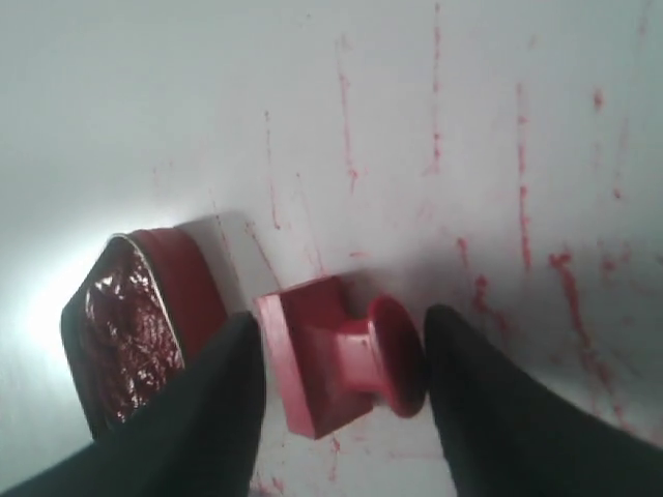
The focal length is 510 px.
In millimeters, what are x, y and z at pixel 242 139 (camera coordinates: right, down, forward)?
(-32, -32, 183)

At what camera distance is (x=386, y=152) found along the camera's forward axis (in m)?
0.141

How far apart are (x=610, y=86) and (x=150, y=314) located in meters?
0.206

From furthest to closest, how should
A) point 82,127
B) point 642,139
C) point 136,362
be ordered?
point 82,127 → point 136,362 → point 642,139

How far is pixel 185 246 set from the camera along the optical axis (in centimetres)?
20.9

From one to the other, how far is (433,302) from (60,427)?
0.351 m

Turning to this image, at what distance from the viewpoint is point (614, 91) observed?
10.2cm

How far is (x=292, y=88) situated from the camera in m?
0.164

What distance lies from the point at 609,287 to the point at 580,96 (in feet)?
0.131

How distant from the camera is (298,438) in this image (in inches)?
7.15

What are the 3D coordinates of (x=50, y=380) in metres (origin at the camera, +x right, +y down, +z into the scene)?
(-0.206, 0.112, 0.378)

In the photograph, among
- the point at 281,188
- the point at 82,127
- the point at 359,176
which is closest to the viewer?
the point at 359,176

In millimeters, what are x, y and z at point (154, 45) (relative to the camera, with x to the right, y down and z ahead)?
(-75, -78, 218)

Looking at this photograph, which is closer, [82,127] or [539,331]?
[539,331]

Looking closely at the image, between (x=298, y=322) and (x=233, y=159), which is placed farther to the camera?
(x=233, y=159)

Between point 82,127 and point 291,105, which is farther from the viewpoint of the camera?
point 82,127

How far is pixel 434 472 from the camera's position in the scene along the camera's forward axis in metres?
0.143

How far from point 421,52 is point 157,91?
0.132 m

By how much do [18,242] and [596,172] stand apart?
41.1cm

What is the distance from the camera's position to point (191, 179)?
0.208 metres

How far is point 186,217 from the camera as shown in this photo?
0.214m

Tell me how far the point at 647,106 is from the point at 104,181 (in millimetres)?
244

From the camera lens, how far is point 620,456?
0.207 ft
